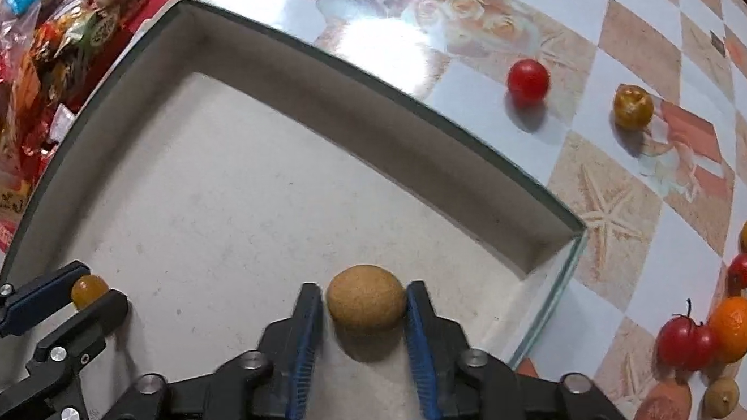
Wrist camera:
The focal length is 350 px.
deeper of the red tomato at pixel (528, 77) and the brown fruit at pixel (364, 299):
the red tomato
